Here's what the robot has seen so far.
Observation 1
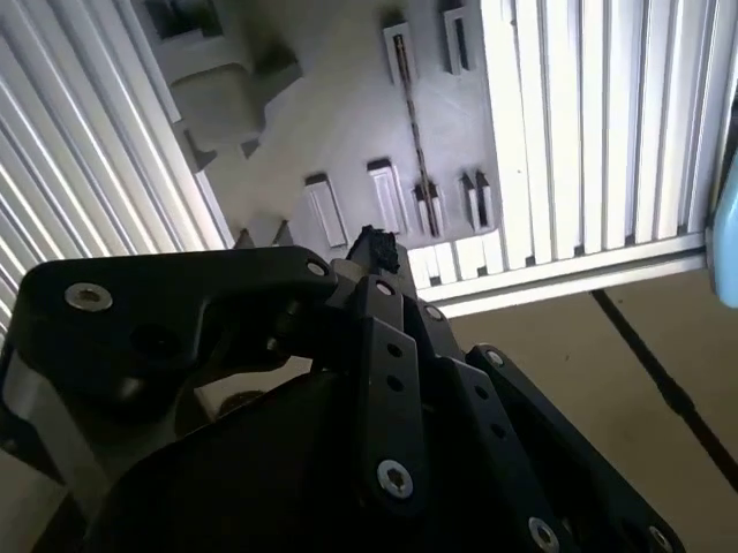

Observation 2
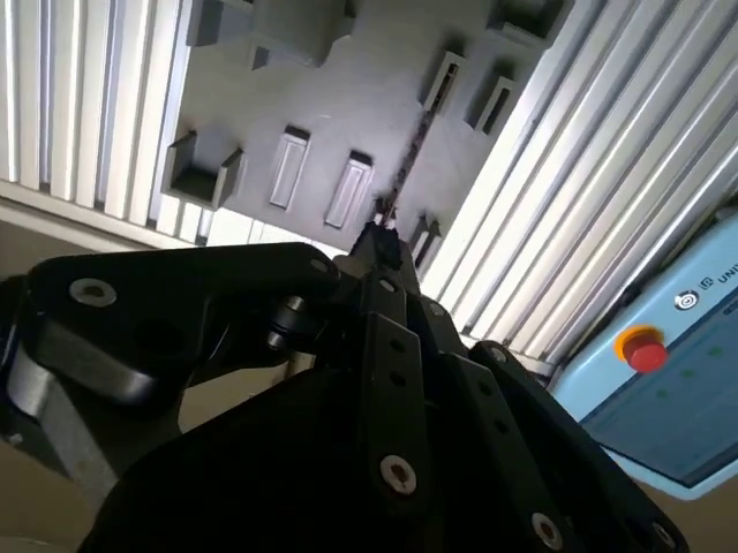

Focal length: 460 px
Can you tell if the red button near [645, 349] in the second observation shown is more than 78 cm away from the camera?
no

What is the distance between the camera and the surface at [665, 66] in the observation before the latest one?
roughly 30 cm

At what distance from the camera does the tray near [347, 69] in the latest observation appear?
roughly 29 cm

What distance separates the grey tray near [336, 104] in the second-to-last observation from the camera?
roughly 31 cm

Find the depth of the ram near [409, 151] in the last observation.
roughly 32 cm

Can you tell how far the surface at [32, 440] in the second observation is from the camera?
roughly 7 cm

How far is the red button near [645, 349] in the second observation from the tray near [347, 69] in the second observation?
roughly 30 cm

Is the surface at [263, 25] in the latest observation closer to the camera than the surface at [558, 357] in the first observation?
yes

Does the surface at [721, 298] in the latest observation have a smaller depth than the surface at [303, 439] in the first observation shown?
no

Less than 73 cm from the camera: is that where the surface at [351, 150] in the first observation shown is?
yes

